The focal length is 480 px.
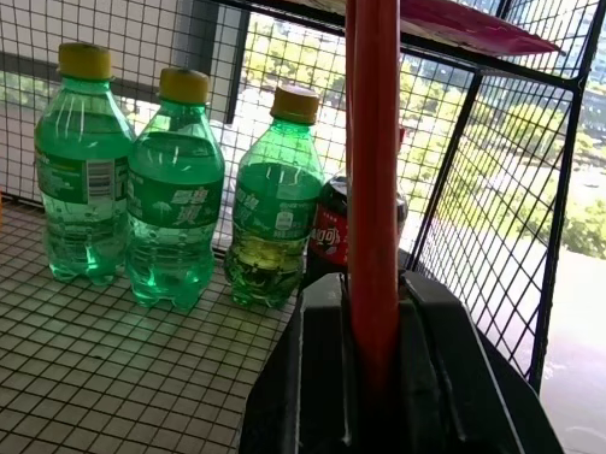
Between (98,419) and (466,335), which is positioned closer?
(466,335)

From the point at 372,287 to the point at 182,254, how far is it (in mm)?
273

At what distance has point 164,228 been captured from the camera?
1.018 feet

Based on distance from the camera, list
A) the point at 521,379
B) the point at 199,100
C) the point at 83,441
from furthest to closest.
the point at 199,100 > the point at 83,441 > the point at 521,379

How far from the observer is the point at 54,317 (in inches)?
12.39

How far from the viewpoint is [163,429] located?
0.250 meters

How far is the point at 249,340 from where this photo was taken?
0.339 meters

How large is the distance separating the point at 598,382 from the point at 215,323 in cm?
33.9

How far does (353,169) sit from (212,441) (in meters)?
0.226

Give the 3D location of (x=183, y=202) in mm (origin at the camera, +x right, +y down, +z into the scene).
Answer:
(-76, -15, 306)

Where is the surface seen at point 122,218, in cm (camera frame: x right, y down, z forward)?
(-12.7, -0.6, 34.0)

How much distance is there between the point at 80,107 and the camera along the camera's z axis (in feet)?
1.007

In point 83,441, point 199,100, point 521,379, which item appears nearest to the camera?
point 521,379

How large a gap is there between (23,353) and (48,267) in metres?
0.100

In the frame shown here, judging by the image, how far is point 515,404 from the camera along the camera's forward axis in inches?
2.34

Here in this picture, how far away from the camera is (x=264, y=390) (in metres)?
0.062

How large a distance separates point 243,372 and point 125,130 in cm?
17.8

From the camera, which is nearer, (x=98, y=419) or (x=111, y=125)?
(x=98, y=419)

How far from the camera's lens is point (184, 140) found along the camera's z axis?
1.001 ft

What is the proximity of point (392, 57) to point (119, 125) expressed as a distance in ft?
0.954

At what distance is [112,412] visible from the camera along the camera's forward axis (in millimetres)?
253

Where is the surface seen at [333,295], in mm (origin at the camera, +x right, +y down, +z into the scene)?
(5, 11, 76)

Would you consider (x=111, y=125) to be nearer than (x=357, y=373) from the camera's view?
No
